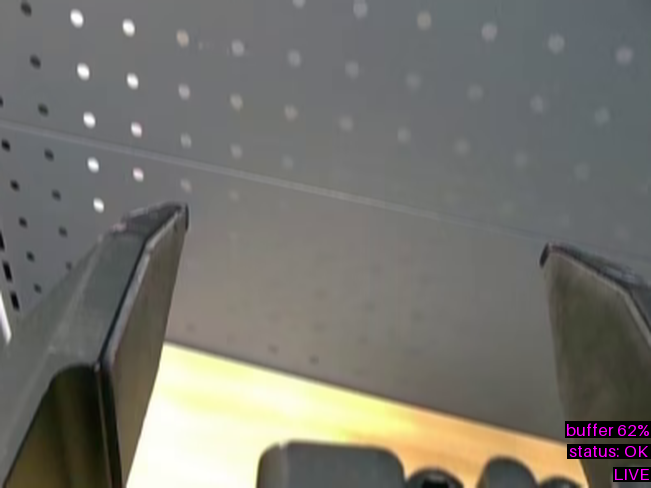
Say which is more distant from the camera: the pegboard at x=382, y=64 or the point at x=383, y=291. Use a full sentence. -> As for the pegboard at x=382, y=64 and the point at x=383, y=291, the farther away is the point at x=383, y=291.
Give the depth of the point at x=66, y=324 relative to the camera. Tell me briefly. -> The point at x=66, y=324 appears at a camera distance of 86mm.
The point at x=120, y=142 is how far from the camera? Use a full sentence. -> From the viewpoint of this photo, the point at x=120, y=142 is 294mm away.
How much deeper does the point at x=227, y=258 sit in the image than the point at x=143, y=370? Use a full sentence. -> The depth of the point at x=227, y=258 minus the depth of the point at x=143, y=370 comes out to 221mm.
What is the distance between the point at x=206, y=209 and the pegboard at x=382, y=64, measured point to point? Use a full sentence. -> The real-world distance between the point at x=206, y=209 and the pegboard at x=382, y=64 is approximately 112mm.
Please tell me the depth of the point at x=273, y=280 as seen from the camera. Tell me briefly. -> The point at x=273, y=280 sits 322mm from the camera.
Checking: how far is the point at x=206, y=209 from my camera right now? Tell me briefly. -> The camera is separated from the point at x=206, y=209 by 306mm.
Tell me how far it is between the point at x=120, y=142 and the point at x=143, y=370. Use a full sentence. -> The straight-line distance between the point at x=120, y=142 and the point at x=143, y=370 is 215mm.
